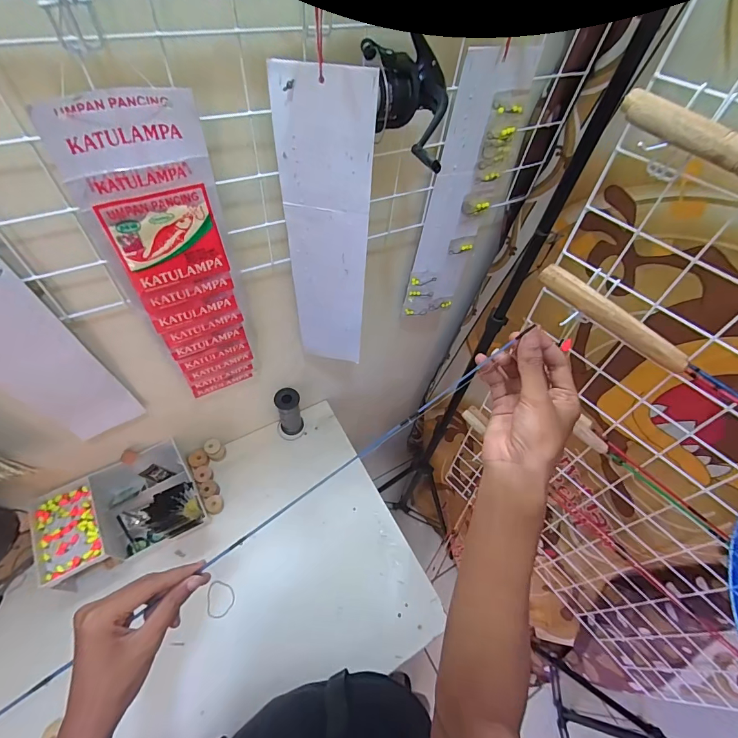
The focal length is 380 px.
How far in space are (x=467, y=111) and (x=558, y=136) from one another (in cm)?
20.3

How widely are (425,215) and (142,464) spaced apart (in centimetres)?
63.1

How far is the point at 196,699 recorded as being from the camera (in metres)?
0.572

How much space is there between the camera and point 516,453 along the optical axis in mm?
319

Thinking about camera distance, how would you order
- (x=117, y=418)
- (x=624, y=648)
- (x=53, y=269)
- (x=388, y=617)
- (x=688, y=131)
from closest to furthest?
(x=688, y=131) < (x=53, y=269) < (x=117, y=418) < (x=388, y=617) < (x=624, y=648)

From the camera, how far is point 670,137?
0.302 meters

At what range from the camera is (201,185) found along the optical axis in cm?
37.5

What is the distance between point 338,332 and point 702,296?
1.556 ft

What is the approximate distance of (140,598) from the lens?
336mm

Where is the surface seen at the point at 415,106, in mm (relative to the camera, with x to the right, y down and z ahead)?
(46, -263, 381)

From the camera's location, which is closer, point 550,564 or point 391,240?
point 391,240

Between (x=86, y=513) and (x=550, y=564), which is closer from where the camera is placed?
(x=86, y=513)

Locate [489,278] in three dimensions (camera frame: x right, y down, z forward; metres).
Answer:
(0.234, -0.177, 0.741)

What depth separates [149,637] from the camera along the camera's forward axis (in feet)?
1.081

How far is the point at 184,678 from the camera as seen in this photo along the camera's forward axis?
0.582m

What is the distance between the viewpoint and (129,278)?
15.68 inches

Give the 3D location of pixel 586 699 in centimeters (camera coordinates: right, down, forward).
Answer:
(63.2, 96.2, 110.7)

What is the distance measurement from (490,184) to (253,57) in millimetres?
348

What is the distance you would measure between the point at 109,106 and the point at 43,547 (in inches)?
24.97

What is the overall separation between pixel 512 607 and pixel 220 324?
45.3 centimetres

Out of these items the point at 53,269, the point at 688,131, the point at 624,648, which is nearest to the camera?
the point at 688,131

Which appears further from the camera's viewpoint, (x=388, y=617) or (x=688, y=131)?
(x=388, y=617)

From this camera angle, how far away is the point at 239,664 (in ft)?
1.982
